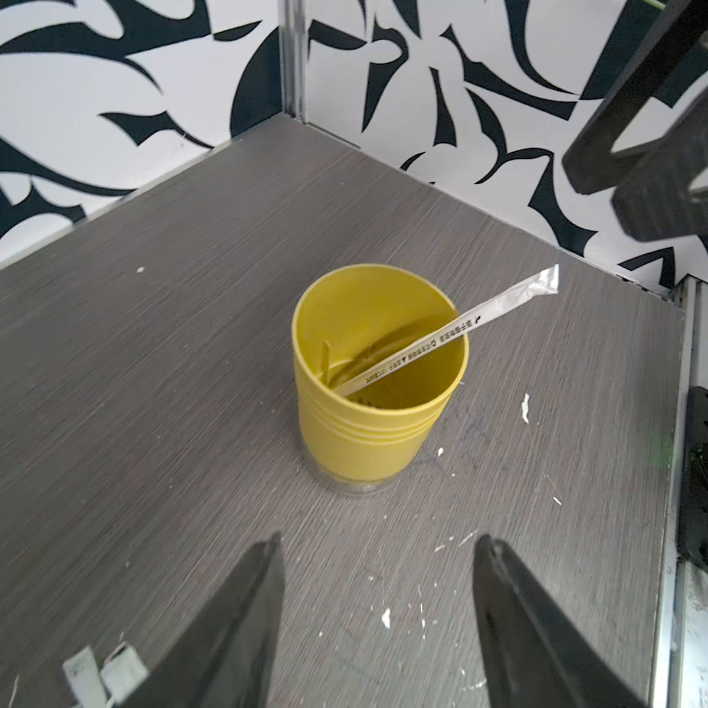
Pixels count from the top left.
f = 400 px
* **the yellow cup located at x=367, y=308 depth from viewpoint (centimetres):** 31
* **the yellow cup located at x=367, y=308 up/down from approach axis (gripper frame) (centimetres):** down 3
